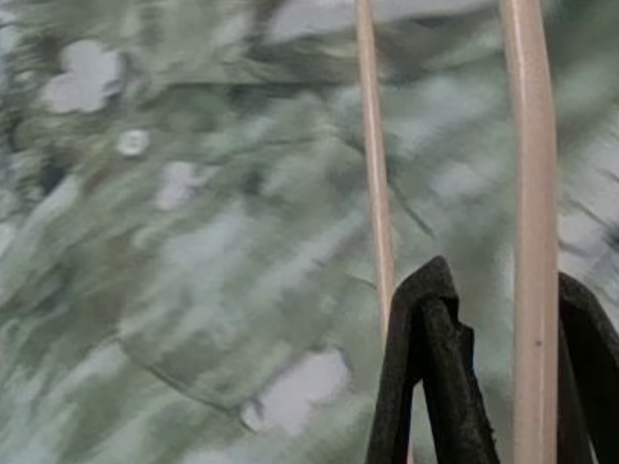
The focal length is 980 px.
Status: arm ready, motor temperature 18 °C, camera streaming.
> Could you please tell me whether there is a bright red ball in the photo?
No, there isn't.
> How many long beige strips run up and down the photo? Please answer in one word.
Two
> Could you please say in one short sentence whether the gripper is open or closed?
The gripper appears to be open.
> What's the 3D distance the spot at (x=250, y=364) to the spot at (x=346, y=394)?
approx. 4.5 centimeters
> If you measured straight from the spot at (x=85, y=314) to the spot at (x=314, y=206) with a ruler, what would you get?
approx. 10.6 centimeters
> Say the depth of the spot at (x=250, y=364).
approx. 36.0 centimeters
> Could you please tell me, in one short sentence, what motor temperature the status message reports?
The reported motor temperature is 18 °C.
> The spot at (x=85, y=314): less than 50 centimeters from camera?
yes
